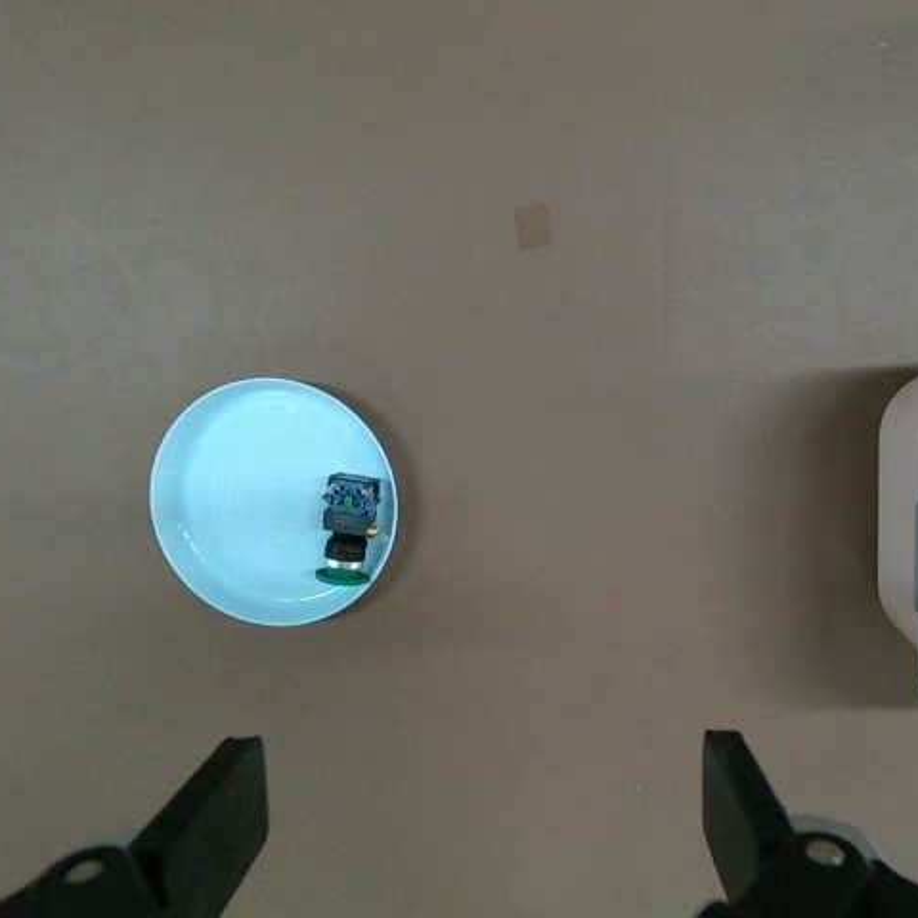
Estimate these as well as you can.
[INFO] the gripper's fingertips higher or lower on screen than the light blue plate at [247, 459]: lower
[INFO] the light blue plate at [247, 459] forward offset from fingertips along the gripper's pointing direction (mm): 392
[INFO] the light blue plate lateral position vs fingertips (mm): left 206
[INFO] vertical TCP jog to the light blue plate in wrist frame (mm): up 34
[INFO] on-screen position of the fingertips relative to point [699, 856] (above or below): above
